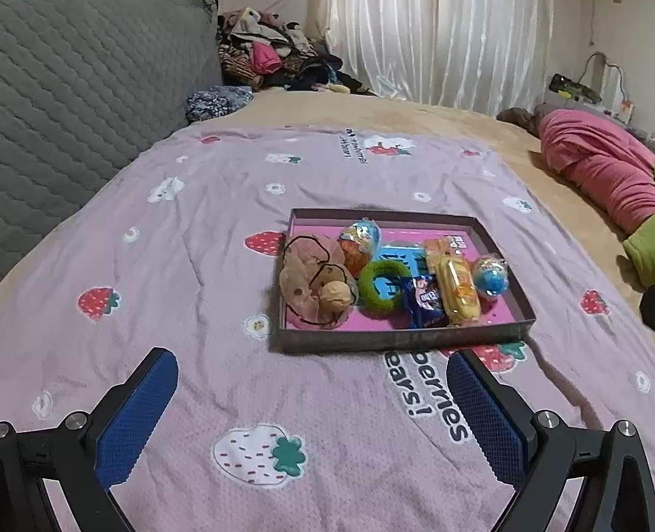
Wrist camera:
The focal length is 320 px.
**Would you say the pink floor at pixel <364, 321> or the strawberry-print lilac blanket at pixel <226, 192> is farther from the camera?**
The strawberry-print lilac blanket is further.

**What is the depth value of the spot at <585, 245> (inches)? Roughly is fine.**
Approximately 21 inches.

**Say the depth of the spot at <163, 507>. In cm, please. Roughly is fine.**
About 18 centimetres from the camera.

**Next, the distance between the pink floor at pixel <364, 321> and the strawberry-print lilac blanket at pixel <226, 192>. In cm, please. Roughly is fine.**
Around 36 centimetres.

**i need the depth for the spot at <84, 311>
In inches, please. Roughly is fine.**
That's 12 inches.

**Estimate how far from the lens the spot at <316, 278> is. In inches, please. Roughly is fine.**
Estimated at 14 inches.

